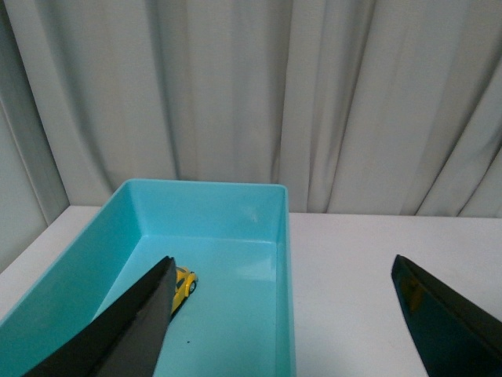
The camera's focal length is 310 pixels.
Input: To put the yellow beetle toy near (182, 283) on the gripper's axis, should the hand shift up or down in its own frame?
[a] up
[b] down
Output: [b]
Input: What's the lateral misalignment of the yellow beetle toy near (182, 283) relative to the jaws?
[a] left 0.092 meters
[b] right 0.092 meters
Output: [a]
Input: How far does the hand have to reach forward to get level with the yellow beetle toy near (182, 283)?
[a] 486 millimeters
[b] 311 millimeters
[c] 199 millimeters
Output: [c]
